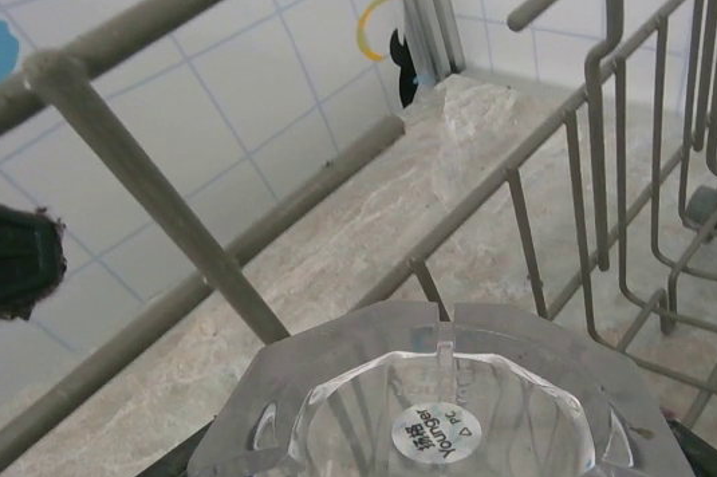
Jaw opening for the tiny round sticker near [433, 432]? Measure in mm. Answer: Approximately 10 millimeters.
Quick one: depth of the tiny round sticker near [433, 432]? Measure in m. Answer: It's 0.088 meters away.
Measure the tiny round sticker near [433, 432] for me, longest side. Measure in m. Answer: I make the tiny round sticker near [433, 432] about 0.015 meters.
